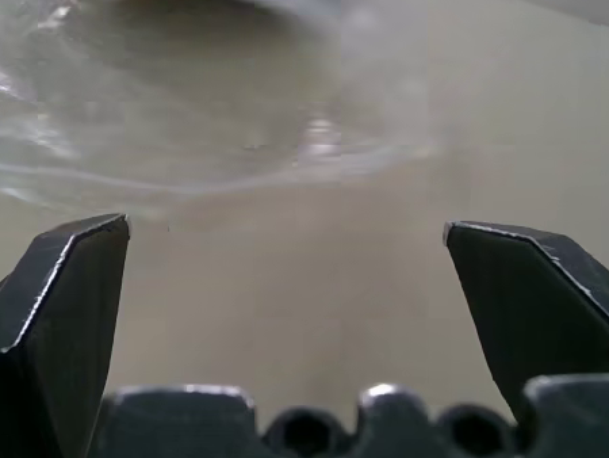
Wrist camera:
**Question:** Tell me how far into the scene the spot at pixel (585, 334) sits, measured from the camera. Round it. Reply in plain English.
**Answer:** In this image, the depth of the spot at pixel (585, 334) is roughly 7 centimetres.

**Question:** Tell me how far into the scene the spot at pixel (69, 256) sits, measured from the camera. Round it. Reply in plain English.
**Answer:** In this image, the depth of the spot at pixel (69, 256) is roughly 7 centimetres.

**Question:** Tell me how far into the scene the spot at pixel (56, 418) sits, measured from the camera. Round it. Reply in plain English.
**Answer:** In this image, the depth of the spot at pixel (56, 418) is roughly 6 centimetres.

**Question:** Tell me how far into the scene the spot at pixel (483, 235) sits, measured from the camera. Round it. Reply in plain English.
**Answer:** In this image, the depth of the spot at pixel (483, 235) is roughly 9 centimetres.

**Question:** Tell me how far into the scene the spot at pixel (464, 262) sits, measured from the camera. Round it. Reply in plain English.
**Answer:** In this image, the depth of the spot at pixel (464, 262) is roughly 10 centimetres.

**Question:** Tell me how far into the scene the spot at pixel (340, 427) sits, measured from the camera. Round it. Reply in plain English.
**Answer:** In this image, the depth of the spot at pixel (340, 427) is roughly 6 centimetres.

